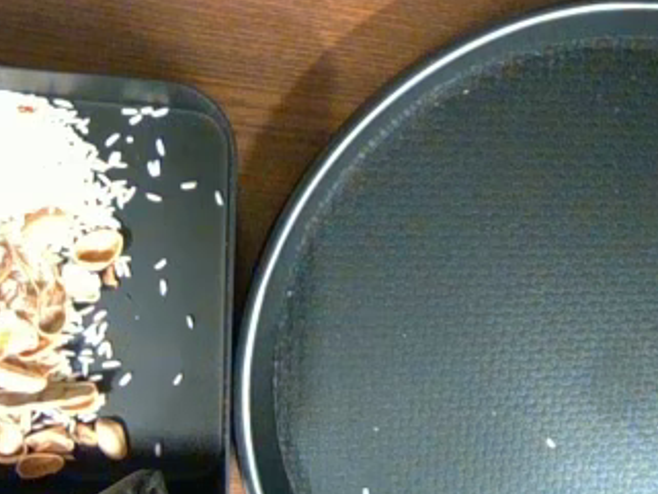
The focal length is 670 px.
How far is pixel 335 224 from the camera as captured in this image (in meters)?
0.296

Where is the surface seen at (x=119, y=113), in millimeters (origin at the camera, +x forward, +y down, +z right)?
(295, -54, -83)

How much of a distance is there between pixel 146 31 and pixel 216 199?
0.238 ft

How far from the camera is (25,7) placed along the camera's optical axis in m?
0.293

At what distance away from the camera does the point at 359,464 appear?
0.315 metres

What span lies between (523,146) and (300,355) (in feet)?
0.450

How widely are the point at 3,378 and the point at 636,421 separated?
28.6 centimetres

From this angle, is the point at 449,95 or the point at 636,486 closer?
the point at 449,95

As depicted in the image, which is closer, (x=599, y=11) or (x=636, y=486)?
(x=599, y=11)

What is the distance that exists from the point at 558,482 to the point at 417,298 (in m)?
0.121

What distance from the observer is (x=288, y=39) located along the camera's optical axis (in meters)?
0.290

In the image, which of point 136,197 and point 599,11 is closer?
point 599,11

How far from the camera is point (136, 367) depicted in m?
0.312

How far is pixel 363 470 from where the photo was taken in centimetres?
31.5

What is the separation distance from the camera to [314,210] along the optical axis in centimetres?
28.6

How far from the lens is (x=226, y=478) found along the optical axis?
30.2cm

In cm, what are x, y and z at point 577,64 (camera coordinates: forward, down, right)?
(28.0, -8.1, 10.8)

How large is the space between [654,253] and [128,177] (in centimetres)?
23.7

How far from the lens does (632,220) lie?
29.2 centimetres

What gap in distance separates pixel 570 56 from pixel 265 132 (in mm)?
137

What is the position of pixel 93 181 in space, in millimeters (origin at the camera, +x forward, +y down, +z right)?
(300, -27, -95)
